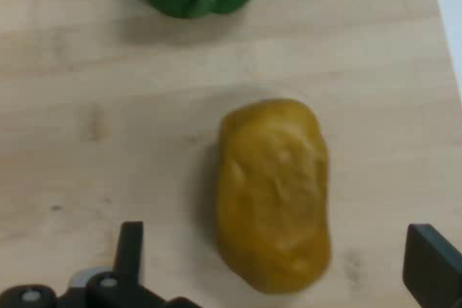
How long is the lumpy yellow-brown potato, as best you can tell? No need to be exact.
About 0.09m.
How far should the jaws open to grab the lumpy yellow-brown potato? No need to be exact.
Probably around 0.05m.
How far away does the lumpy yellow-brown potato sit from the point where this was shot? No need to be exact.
About 0.27m.
